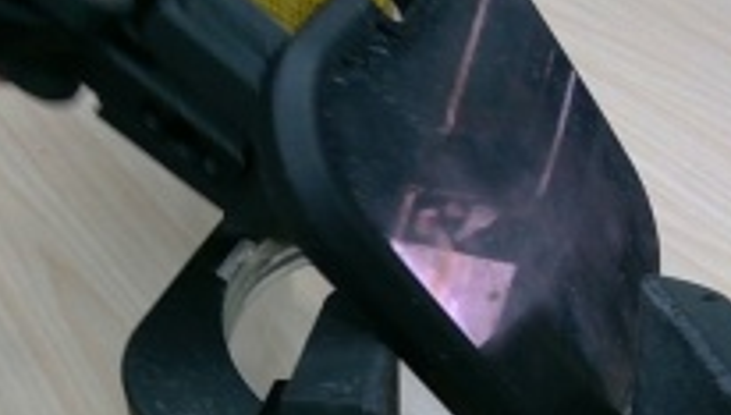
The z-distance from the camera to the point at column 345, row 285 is 9 centimeters.
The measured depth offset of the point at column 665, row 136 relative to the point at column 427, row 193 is 22 centimeters.
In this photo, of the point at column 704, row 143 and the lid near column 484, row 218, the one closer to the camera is the lid near column 484, row 218.
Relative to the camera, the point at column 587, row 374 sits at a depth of 11 centimeters.
